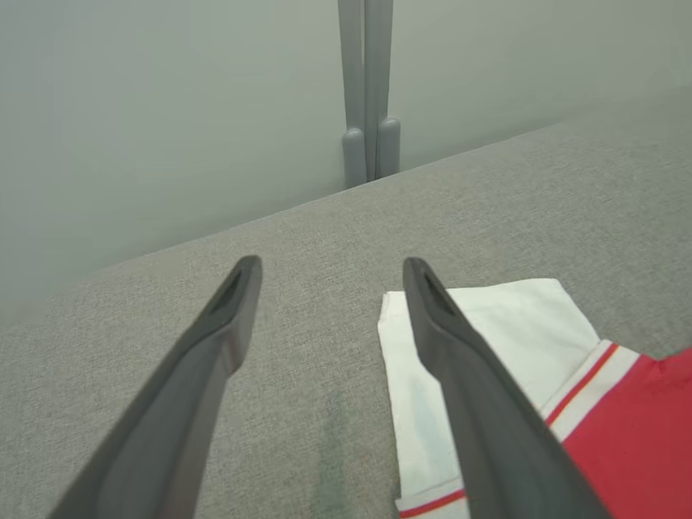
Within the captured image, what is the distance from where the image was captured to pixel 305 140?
0.565m

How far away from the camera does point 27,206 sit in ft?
1.557

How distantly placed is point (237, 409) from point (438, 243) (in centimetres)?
18.7

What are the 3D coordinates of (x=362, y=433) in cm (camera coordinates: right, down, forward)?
(1.0, 9.9, 20.3)

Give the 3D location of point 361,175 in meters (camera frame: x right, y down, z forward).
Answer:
(0.029, -0.158, 0.652)

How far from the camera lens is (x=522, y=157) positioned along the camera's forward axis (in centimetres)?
35.0

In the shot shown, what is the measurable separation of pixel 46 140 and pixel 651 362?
0.648 metres

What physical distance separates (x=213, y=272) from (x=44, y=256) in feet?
1.602

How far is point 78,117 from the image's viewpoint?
0.415m

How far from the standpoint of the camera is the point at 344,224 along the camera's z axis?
305 mm

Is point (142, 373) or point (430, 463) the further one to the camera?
point (142, 373)

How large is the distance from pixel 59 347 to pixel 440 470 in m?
0.277

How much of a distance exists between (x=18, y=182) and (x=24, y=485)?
1.440 feet

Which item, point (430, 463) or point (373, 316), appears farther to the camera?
point (373, 316)

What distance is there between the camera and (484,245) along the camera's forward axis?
0.907 feet

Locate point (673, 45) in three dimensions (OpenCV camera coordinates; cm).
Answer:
(66.6, -43.5, 69.9)

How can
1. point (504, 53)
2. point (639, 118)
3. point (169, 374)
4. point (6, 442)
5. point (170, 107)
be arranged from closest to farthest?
point (169, 374) → point (6, 442) → point (639, 118) → point (170, 107) → point (504, 53)

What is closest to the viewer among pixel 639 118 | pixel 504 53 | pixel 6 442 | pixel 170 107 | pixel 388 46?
pixel 6 442

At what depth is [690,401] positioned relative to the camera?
0.200m

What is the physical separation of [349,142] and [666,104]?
1.340 ft

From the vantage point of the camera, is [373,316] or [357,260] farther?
[357,260]

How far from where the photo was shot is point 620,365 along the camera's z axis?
215 millimetres

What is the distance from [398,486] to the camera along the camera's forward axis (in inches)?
7.41
